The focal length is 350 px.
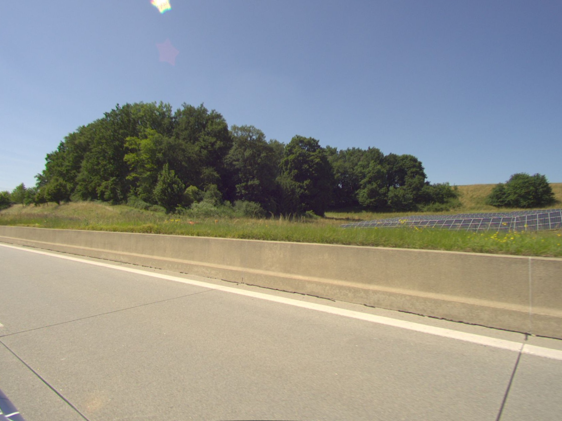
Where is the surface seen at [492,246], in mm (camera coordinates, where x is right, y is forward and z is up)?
(2956, 5075, -482)

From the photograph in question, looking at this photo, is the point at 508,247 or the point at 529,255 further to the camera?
the point at 508,247

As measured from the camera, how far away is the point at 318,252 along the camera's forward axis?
21.2 feet

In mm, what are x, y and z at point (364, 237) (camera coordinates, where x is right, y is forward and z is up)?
(1458, 6286, -458)

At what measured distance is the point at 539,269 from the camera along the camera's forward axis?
4524mm

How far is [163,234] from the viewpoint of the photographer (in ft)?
31.6

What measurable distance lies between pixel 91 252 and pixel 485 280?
39.4ft

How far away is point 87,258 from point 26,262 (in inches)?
69.0

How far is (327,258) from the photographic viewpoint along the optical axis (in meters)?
6.27

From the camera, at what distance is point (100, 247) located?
38.8 feet

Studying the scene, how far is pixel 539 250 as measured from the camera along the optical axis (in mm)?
4741

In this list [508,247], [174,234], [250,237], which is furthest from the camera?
[174,234]

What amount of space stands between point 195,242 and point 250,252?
1944 millimetres

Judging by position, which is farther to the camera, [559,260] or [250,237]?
[250,237]

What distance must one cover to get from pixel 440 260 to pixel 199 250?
18.0 ft

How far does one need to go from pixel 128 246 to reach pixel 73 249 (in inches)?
162

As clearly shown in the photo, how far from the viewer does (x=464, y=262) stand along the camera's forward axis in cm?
501

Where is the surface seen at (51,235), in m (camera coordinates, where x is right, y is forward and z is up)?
(-10.19, 15.01, -1.10)

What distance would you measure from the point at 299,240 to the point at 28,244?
1599cm

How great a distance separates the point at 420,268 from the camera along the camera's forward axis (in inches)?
210

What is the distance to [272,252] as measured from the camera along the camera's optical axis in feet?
23.4

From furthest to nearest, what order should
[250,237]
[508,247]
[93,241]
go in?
[93,241] > [250,237] > [508,247]

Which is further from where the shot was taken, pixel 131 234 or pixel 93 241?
pixel 93 241
